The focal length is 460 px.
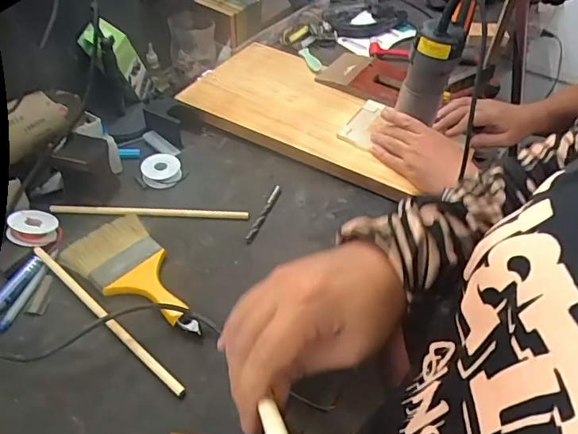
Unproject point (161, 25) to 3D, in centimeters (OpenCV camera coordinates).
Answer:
(-26.1, -39.2, 93.9)

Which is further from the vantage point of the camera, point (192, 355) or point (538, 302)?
point (192, 355)

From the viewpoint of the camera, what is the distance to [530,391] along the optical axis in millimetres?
165

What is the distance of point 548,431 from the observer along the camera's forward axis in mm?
154

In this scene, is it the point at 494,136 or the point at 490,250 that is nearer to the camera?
the point at 490,250

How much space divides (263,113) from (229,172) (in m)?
0.141

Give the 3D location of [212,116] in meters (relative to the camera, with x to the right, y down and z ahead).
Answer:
(-0.139, -0.183, 0.836)

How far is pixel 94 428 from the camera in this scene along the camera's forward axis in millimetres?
487

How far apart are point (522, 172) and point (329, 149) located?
1.535ft

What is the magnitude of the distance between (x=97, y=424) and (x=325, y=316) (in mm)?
359

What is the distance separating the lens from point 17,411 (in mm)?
501

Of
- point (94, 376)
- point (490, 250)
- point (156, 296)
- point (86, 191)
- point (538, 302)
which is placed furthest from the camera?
point (86, 191)

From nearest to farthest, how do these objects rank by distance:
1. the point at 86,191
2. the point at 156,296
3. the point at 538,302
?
the point at 538,302 < the point at 156,296 < the point at 86,191

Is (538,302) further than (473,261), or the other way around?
(473,261)

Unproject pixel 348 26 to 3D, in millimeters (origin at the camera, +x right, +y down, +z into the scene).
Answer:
(153, -484, 1169)

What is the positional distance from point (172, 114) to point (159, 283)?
0.347 m

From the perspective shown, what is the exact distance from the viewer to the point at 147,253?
63.5 cm

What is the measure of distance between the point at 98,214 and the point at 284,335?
1.756 feet

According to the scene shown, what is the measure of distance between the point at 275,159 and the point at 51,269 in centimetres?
39.2

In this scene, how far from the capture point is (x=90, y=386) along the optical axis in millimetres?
518

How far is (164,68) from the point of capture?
100.2 cm

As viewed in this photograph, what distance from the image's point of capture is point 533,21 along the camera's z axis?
1365mm

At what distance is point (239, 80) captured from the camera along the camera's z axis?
936 millimetres
